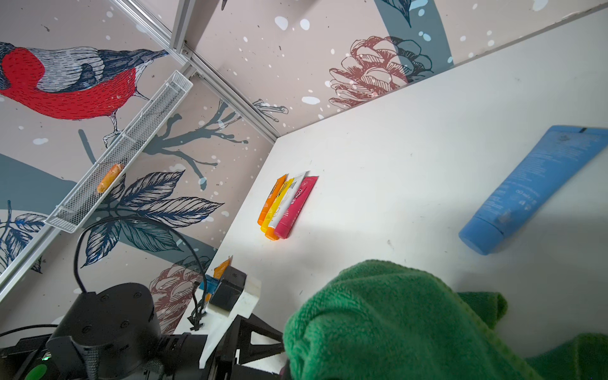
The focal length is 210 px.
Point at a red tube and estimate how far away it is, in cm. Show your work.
Pixel: (283, 228)
Opposite edges: (279, 237), (310, 176)
Apparent size = √((310 − 279)² + (237 − 176)²) = 68 px
Actual size ≈ 14.8 cm
Depth = focal length × actual size / apparent size = 210 × 14.8 / 68 = 45.7 cm
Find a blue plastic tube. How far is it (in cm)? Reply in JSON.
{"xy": [556, 159], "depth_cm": 19.6}
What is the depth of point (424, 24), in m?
0.39
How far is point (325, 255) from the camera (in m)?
0.35
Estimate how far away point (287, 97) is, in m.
0.69
